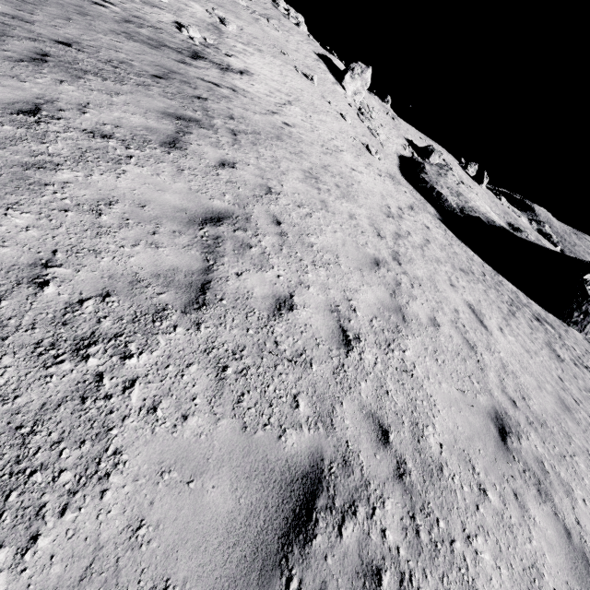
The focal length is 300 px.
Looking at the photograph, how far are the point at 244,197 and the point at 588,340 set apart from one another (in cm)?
2952

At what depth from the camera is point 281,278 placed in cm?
461

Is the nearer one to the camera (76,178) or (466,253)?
(76,178)

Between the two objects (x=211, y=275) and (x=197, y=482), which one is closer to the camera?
(x=197, y=482)

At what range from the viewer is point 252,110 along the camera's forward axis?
11.6m

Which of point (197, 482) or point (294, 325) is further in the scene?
point (294, 325)

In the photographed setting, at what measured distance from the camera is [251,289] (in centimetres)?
409

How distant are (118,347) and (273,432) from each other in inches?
64.4

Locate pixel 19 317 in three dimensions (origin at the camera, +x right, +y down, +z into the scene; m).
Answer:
(-2.30, 0.19, 2.46)

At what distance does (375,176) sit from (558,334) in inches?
559

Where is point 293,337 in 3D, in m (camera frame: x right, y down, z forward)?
(-0.02, 0.56, 3.84)

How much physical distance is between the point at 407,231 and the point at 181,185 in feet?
32.3

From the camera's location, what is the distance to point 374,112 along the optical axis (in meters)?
33.7

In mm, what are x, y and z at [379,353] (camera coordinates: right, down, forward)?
(1306, 906, 4566)

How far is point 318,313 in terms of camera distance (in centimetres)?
444

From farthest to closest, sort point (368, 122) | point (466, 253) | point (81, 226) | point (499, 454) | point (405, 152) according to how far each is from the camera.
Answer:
1. point (405, 152)
2. point (368, 122)
3. point (466, 253)
4. point (499, 454)
5. point (81, 226)

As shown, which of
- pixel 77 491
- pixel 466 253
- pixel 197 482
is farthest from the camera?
pixel 466 253

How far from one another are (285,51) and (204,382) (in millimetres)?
32313

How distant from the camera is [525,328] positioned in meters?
12.3

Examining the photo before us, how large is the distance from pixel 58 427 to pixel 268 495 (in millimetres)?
1649

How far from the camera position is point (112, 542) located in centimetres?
181

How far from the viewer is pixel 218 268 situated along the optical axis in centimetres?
407

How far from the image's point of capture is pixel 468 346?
264 inches
